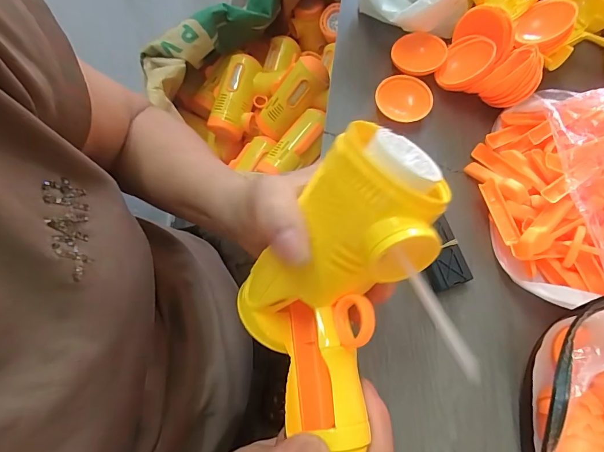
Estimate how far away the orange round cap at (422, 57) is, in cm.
36.6
